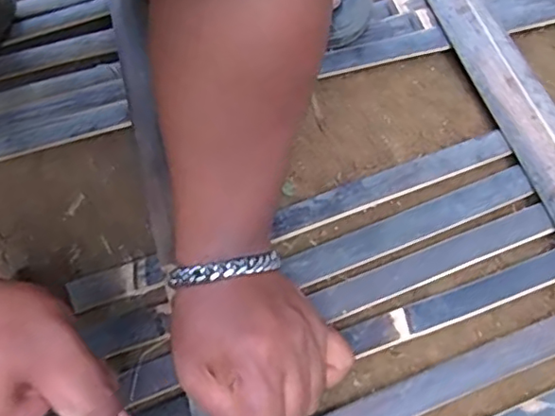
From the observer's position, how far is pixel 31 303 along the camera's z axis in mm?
333

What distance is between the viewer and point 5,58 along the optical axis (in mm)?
590

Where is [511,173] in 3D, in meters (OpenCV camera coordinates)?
(0.183, -0.026, 0.425)

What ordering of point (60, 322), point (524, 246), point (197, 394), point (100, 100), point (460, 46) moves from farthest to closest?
point (100, 100)
point (460, 46)
point (524, 246)
point (197, 394)
point (60, 322)

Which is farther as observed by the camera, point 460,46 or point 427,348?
point 460,46

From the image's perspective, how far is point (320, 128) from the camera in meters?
0.497

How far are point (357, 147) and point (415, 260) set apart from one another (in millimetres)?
112

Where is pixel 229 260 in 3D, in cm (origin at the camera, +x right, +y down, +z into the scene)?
(-2.7, 3.0, 37.6)

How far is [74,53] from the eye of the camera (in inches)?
22.62

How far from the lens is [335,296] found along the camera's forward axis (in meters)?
0.423

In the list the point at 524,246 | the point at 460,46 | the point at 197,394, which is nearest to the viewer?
the point at 197,394

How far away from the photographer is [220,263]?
37.4cm

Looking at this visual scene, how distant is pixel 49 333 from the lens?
0.325m

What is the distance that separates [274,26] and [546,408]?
0.289 m

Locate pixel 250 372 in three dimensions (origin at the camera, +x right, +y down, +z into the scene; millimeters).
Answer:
(-12, 88, 341)

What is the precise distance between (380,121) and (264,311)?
8.25 inches

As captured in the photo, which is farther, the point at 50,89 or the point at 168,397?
the point at 50,89

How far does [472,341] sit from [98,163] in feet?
1.111

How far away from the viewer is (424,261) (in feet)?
1.391

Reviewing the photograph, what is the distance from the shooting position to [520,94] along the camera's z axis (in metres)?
0.437

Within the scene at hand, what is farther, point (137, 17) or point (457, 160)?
point (137, 17)

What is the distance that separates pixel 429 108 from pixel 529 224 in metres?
0.135

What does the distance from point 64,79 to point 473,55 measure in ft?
1.245
